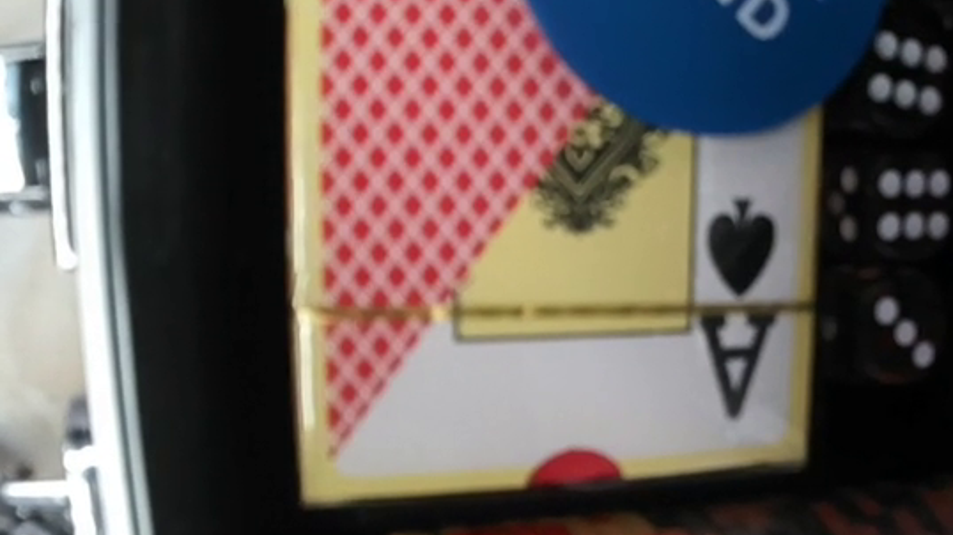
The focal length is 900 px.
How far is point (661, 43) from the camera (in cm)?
9.9
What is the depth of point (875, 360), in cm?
12.3
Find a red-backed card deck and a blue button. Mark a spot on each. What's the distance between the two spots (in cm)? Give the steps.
Red-backed card deck: pixel (541, 275), depth ≈ 10.3 cm
Blue button: pixel (714, 6), depth ≈ 10.0 cm
Difference in the image plane ≈ 3.7 cm
Depth difference = 10.3 - 10.0 = 0.3 cm
Distance = √(difference in the image plane² + depth difference²) = √(3.7² + 0.3²) = 3.7 cm
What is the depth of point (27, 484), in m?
0.089
